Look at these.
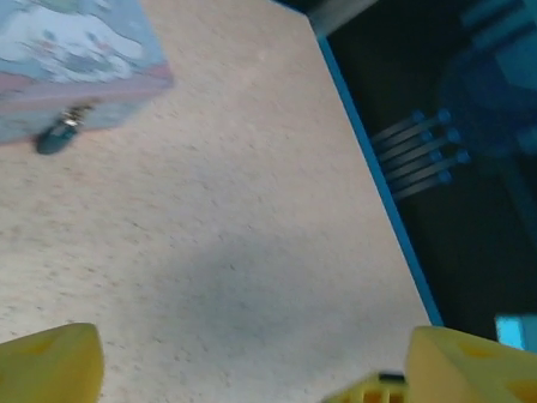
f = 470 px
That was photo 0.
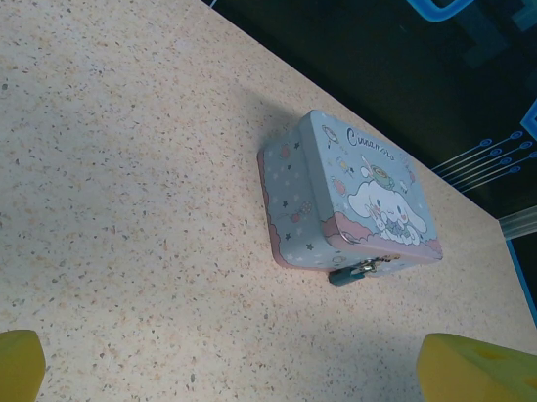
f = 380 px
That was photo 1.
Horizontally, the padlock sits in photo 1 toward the right.
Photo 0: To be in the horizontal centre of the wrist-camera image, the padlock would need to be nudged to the right.
